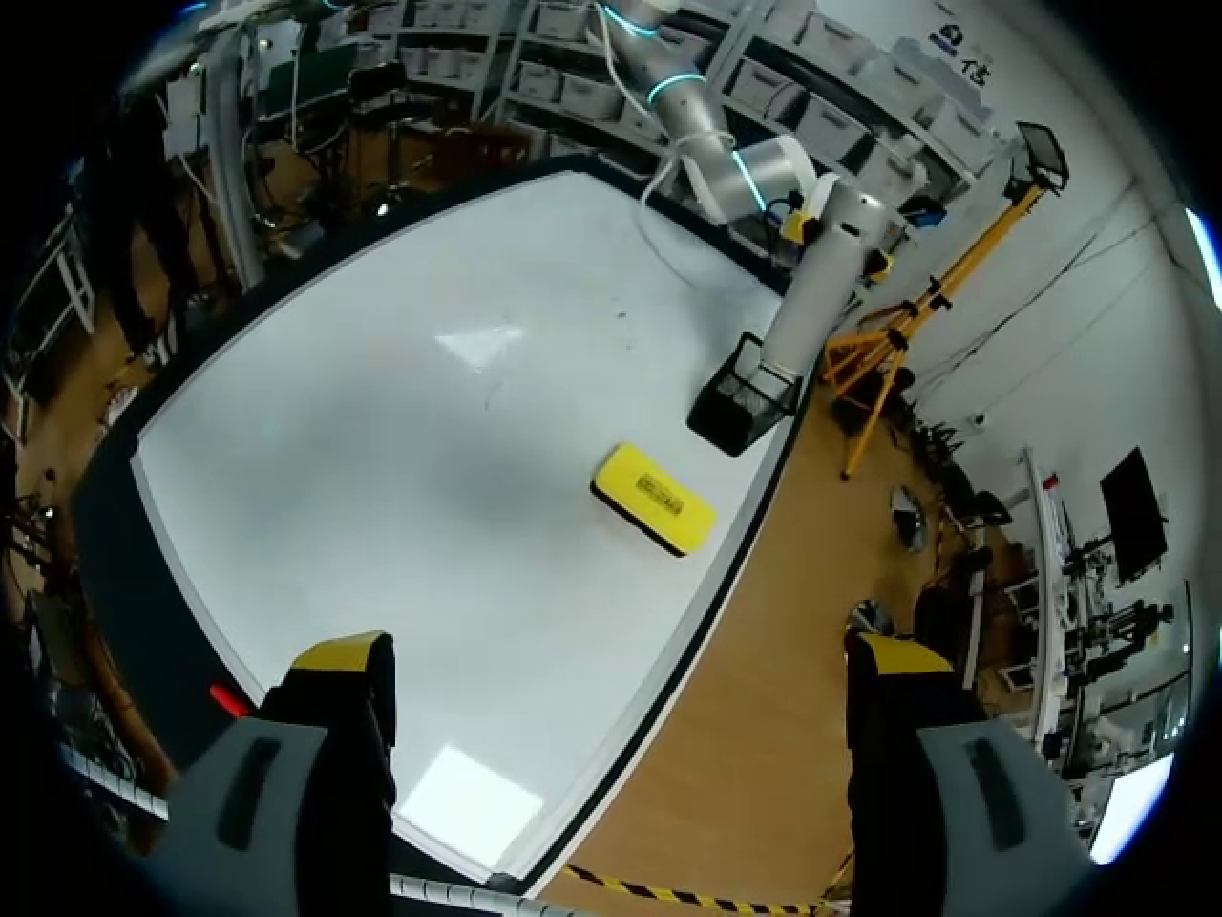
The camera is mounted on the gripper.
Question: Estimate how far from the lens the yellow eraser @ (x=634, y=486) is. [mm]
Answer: The depth is 349 millimetres.

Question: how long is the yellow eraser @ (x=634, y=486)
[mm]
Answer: About 109 millimetres.

